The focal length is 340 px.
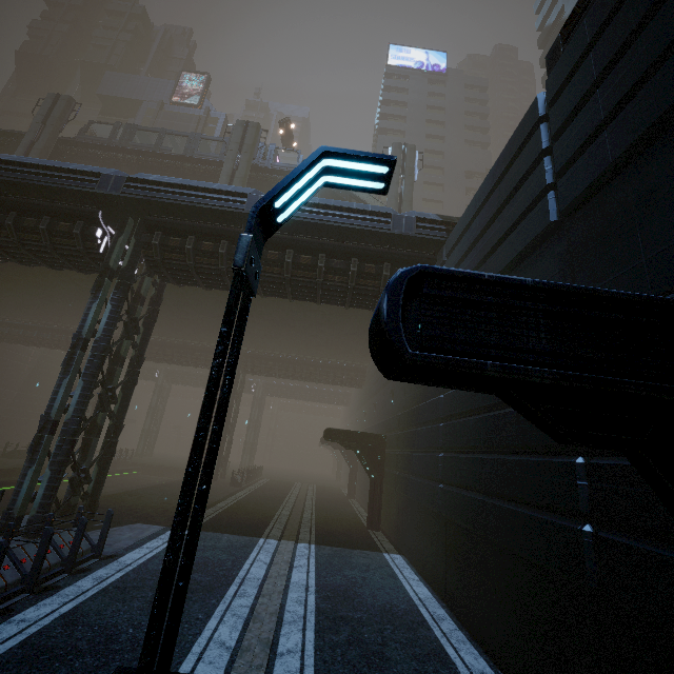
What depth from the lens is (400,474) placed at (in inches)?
604

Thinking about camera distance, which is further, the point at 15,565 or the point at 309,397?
the point at 309,397

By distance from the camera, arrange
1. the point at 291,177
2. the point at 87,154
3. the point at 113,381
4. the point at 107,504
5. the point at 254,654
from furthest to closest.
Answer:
the point at 87,154, the point at 107,504, the point at 113,381, the point at 254,654, the point at 291,177

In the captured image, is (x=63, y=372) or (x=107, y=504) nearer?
(x=63, y=372)

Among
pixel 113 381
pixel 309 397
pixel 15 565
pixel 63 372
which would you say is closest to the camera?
pixel 15 565

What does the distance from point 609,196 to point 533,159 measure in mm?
2639

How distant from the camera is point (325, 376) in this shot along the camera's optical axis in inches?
1293

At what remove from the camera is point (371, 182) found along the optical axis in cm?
255

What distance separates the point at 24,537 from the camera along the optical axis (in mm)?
10562

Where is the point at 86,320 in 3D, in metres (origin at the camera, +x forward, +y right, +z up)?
(12.77, -9.48, 0.62)

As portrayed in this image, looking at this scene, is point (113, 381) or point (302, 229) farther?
point (113, 381)

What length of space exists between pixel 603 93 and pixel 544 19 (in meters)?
46.8

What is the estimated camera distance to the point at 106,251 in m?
14.6

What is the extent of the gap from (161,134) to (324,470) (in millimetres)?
58442

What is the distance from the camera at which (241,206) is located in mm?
13695

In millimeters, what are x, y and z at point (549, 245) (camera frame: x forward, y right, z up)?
(6844, 4309, 1850)

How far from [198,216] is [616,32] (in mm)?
13084

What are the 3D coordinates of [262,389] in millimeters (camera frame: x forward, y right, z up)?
(47062, -10368, -7280)

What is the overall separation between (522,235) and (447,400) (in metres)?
5.42

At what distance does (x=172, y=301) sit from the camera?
23.0 metres

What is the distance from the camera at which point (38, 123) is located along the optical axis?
92.9ft

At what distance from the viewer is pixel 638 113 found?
4.81 meters

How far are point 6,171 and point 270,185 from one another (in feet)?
66.5
